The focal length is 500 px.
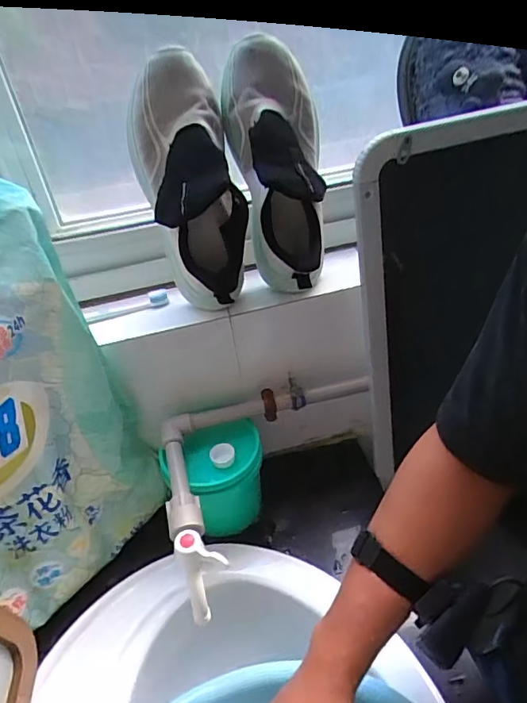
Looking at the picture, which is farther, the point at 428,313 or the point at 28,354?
the point at 428,313

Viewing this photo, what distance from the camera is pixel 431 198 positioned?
0.55 meters

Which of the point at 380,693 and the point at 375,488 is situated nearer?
the point at 380,693

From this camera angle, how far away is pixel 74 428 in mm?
586

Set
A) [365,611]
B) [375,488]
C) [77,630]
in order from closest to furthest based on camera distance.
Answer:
1. [365,611]
2. [77,630]
3. [375,488]

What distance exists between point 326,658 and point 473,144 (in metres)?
0.51

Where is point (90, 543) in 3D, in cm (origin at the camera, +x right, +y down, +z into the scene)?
(-21.2, 23.6, 61.9)

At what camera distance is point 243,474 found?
1.978 ft

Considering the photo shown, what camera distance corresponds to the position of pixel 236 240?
1.779ft

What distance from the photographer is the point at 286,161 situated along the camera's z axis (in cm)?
53.0

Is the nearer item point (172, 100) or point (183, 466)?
point (172, 100)

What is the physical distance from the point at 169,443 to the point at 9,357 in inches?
8.08

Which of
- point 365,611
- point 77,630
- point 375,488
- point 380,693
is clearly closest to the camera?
point 365,611

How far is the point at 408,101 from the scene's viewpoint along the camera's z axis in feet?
1.90

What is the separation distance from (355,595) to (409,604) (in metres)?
0.04

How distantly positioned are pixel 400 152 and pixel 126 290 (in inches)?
15.09

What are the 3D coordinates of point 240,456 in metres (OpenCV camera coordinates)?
(-0.028, 0.130, 0.625)

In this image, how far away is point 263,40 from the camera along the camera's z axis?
53.2 cm

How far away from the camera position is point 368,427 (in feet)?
2.56

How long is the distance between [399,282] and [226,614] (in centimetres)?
45.4

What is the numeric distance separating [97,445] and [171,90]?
15.77 inches

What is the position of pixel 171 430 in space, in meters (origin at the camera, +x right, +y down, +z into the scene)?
(-0.114, 0.097, 0.622)

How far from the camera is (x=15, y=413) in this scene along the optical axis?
0.53 meters
